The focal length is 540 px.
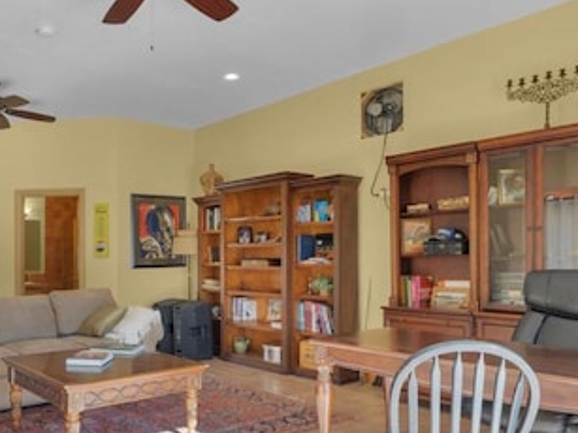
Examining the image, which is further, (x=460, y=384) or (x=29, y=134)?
(x=29, y=134)

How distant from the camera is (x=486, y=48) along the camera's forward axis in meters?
4.69

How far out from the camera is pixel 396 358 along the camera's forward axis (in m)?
2.43

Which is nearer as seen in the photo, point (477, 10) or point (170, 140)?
point (477, 10)

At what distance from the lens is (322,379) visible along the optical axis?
8.79 feet

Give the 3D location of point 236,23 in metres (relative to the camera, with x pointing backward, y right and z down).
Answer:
(-4.13, -0.42, -1.39)

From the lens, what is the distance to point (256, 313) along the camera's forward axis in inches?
233

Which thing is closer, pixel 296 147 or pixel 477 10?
pixel 477 10

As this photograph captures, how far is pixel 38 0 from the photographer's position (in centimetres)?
349

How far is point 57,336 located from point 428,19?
12.6ft

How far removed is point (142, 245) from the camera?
6.38 m

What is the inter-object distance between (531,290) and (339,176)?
2.33 metres

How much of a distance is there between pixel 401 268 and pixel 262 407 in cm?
169

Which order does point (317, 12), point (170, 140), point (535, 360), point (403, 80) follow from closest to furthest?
point (535, 360)
point (317, 12)
point (403, 80)
point (170, 140)

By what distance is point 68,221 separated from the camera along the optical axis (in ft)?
25.6

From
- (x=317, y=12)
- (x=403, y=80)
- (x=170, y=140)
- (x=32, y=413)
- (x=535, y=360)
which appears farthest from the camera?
(x=170, y=140)

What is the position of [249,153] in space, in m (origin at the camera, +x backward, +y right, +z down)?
(-6.41, -0.50, -0.71)

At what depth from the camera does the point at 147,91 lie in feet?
18.0

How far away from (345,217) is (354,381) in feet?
4.95

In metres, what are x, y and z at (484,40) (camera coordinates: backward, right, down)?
(-4.70, 1.40, -1.29)

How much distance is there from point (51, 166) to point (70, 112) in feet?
2.26

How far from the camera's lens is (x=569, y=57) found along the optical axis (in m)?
4.33

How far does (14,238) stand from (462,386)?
548 centimetres
